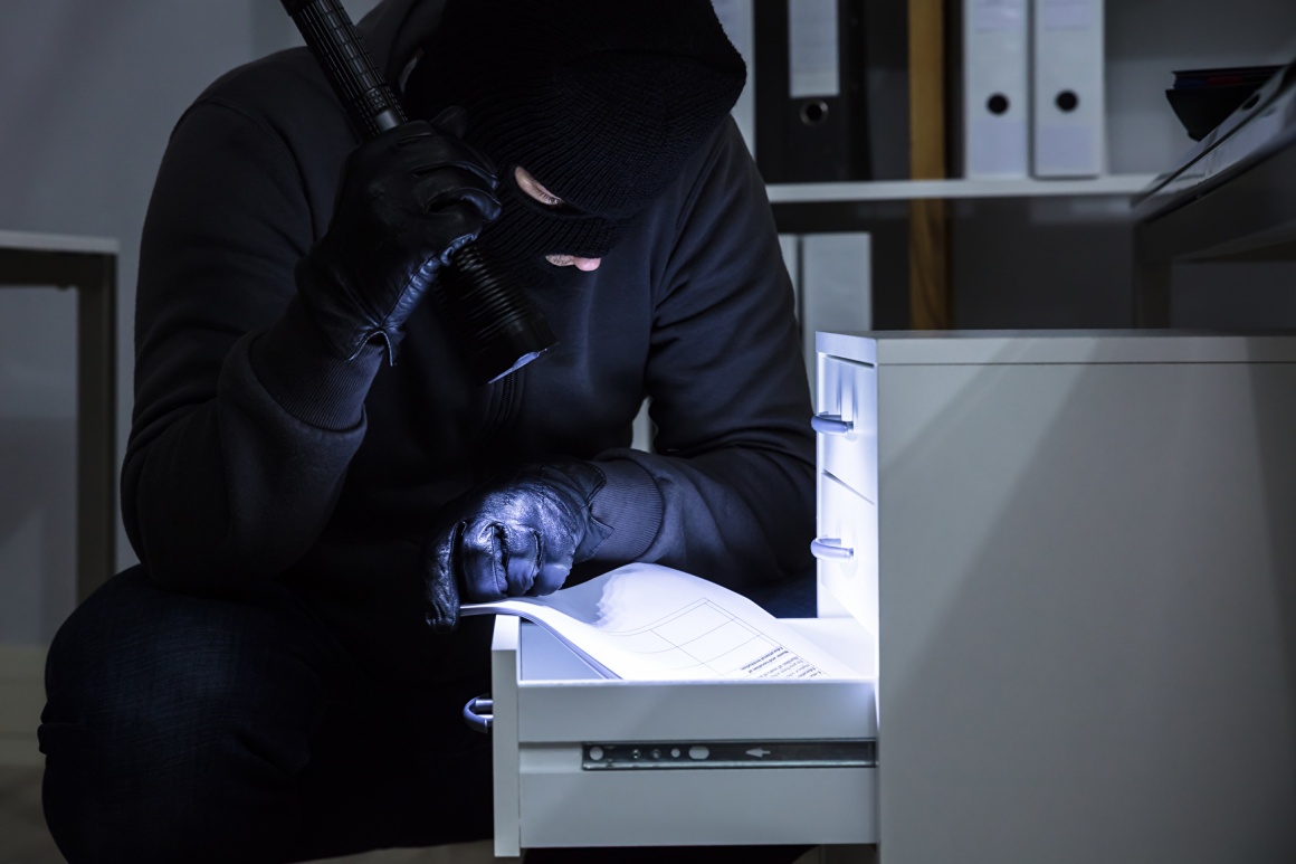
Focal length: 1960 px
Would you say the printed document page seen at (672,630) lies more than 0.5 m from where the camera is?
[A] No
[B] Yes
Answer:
[B]
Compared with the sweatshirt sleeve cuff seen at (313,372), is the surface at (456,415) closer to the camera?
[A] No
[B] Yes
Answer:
[A]
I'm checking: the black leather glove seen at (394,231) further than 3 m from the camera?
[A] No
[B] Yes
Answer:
[A]
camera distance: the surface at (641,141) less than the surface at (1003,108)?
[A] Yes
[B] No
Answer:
[A]
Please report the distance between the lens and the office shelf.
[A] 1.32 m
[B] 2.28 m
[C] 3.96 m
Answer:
[B]
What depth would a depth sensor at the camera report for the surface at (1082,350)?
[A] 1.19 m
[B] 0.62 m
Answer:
[A]
